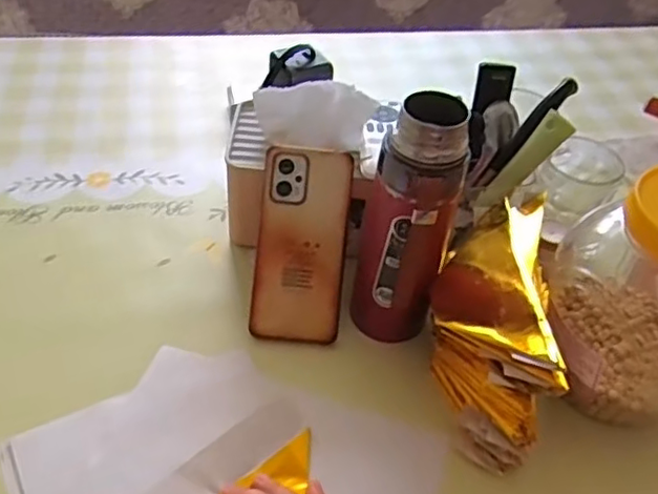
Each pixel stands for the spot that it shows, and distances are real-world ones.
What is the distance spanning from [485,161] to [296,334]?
0.235 metres

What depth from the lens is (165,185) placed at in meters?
0.707

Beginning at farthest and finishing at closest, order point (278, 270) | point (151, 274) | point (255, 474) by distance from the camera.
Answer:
point (151, 274) > point (278, 270) > point (255, 474)

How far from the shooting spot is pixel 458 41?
3.228ft

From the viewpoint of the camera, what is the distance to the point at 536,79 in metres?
0.888

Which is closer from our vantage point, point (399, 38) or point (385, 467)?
point (385, 467)

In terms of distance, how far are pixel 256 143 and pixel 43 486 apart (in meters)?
0.331

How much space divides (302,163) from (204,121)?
0.266 meters

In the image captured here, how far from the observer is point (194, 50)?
2.981ft

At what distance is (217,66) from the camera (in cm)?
88.2

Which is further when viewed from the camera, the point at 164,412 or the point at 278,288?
the point at 278,288

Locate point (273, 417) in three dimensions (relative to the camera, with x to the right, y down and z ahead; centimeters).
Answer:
(-4.2, 12.8, 50.1)

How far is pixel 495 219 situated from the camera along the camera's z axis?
22.10 inches

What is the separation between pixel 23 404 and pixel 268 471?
21.2cm

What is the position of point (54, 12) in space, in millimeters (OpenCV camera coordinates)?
(-536, -458, 1281)

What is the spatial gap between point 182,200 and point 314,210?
19.1 centimetres

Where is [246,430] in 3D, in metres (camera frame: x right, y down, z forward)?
(-0.061, 0.135, 0.489)

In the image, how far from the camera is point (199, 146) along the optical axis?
0.753m

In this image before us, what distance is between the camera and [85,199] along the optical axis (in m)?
0.682

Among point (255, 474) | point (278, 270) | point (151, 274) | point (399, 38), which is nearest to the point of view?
point (255, 474)

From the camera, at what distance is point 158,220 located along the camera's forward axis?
2.200 feet

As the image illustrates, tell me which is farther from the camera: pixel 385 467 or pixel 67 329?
pixel 67 329

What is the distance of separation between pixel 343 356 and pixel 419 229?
0.500ft
